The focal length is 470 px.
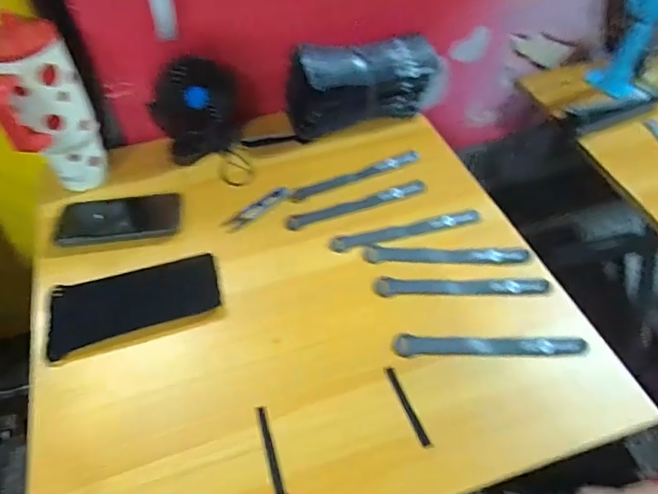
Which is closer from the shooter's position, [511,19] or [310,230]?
[310,230]

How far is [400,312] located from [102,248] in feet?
1.279

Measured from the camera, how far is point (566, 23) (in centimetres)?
85.7

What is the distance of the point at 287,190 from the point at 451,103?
471 millimetres

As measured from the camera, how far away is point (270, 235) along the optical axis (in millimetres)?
615

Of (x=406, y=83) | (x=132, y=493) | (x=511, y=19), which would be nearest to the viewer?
(x=132, y=493)

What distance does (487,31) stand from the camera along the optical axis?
0.841m

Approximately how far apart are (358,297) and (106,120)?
0.464 meters

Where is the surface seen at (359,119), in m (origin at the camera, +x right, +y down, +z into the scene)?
(0.047, -0.201, 0.752)

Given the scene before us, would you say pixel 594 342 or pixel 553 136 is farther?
pixel 553 136

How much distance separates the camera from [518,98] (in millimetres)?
931

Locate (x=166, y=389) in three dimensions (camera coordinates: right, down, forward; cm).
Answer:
(-17.3, 15.2, 49.2)

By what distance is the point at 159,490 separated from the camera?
436 mm

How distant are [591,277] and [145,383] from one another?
1.237 m

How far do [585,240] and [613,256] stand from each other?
85 mm

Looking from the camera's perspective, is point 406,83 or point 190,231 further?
point 406,83

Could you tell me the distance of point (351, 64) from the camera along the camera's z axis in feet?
2.218

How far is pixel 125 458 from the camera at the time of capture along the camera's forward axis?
0.456 metres

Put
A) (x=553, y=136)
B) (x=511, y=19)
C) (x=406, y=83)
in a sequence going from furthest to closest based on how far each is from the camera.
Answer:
(x=553, y=136)
(x=511, y=19)
(x=406, y=83)

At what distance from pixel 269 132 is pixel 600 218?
955 millimetres

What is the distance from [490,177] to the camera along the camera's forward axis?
1422 millimetres

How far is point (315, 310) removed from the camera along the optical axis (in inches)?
21.89

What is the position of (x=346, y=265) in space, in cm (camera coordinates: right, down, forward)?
(2.1, 2.3, 58.6)
